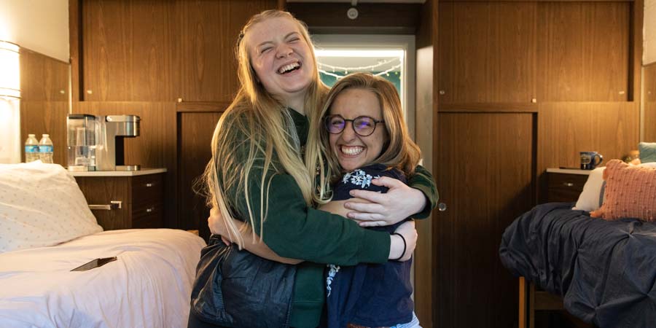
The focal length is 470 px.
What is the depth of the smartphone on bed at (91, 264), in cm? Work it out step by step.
Endpoints: (70, 271), (116, 257)
Real size ~ 20.5 cm
Size in the image = sqrt((116 - 70)**2 + (271 - 257)**2) = 48 px
Distance = focal length * real size / size in the image = 470 * 20.5 / 48 = 200.7 cm
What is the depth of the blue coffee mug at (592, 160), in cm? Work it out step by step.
Endpoints: (579, 159), (603, 159)
Real size ~ 16.0 cm
Size in the image = 603 - 579 = 24 px
Distance = focal length * real size / size in the image = 470 * 16.0 / 24 = 313.3 cm
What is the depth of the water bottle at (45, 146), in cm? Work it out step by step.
Endpoints: (46, 133), (46, 163)
Real size ~ 18.2 cm
Size in the image = 163 - 133 = 30 px
Distance = focal length * real size / size in the image = 470 * 18.2 / 30 = 285.1 cm
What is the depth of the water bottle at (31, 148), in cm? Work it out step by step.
Endpoints: (31, 133), (31, 162)
Real size ~ 17.0 cm
Size in the image = 162 - 133 = 29 px
Distance = focal length * real size / size in the image = 470 * 17.0 / 29 = 275.5 cm
